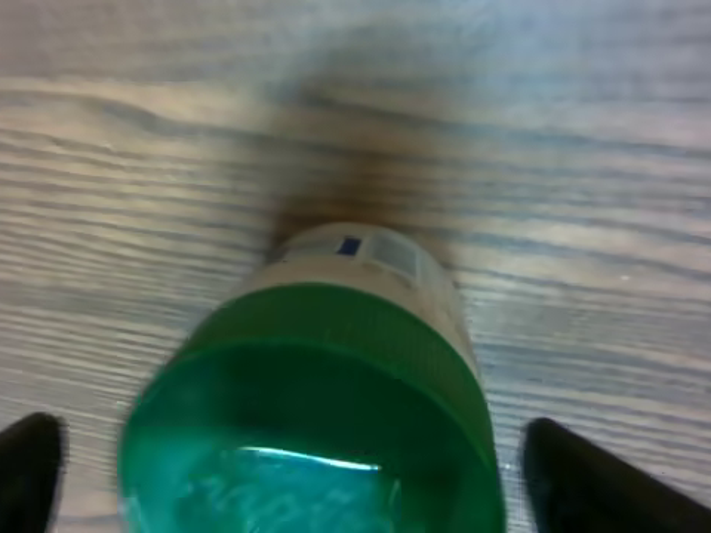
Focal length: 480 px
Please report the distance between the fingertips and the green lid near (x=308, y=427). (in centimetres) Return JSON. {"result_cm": 2.7}
